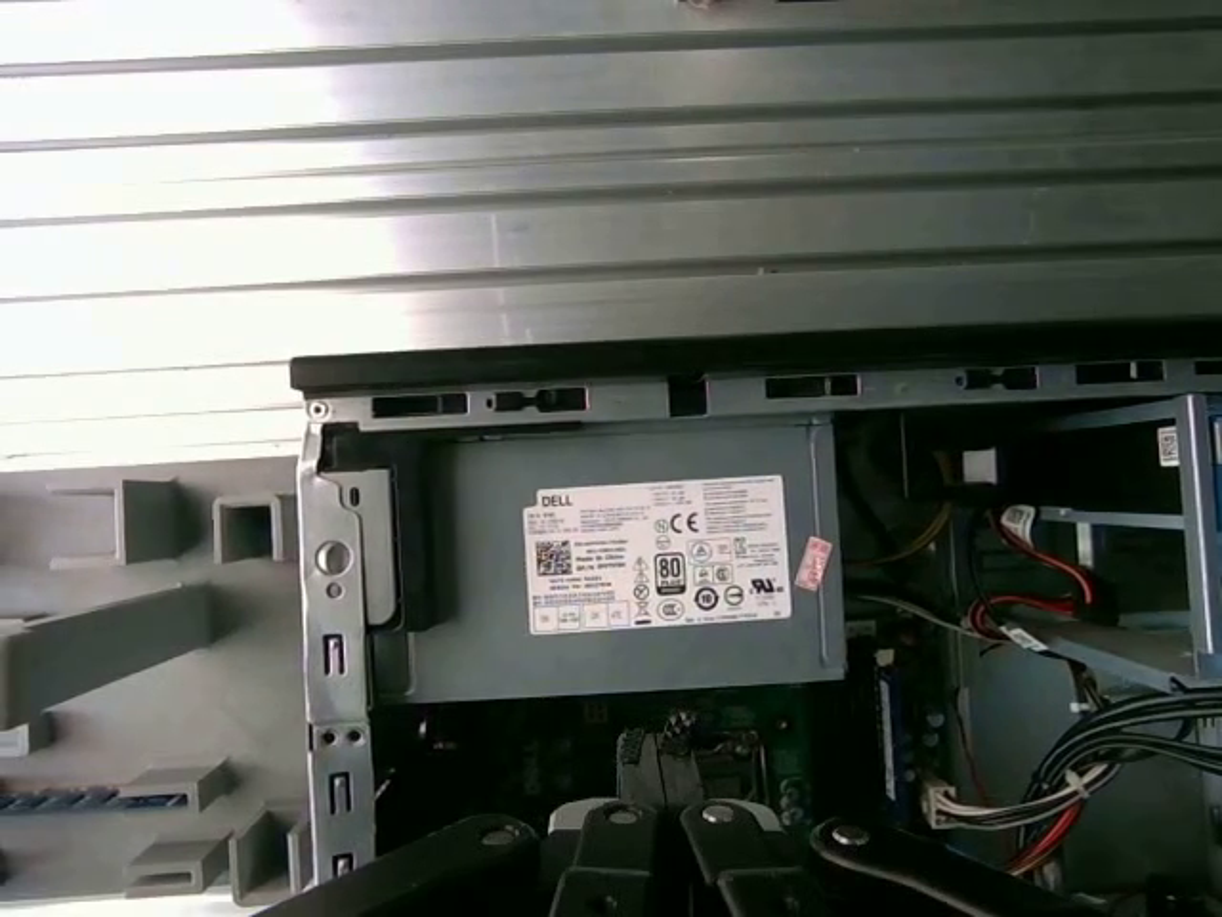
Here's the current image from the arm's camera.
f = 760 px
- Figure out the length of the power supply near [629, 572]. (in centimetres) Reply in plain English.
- In the real world, the longest dimension of the power supply near [629, 572] is about 11.7 centimetres.
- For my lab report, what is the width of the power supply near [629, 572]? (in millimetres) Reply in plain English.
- Measured across, the power supply near [629, 572] comes to 77 millimetres.
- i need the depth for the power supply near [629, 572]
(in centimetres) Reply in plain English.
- From the lens, the power supply near [629, 572] is about 22.3 centimetres away.
